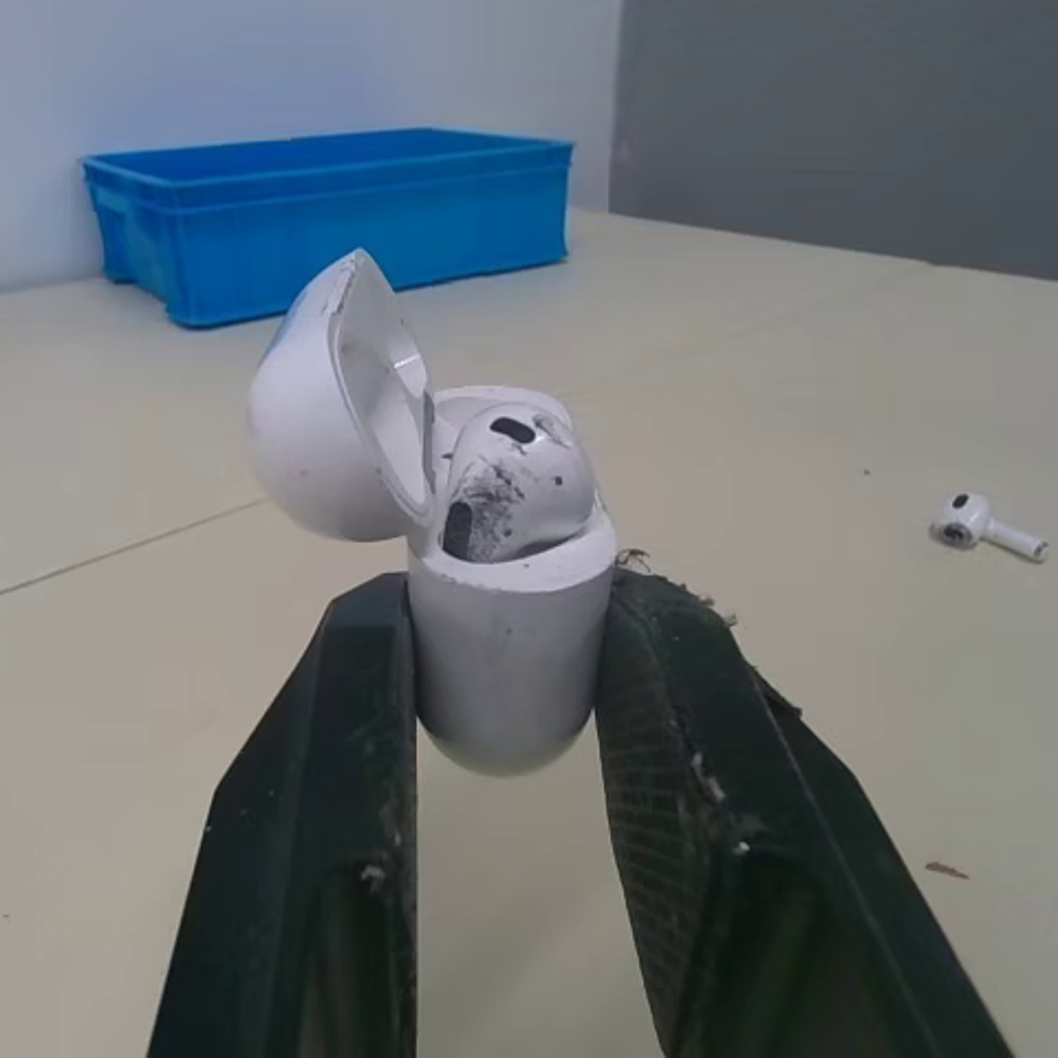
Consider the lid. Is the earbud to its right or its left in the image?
right
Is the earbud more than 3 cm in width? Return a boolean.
false
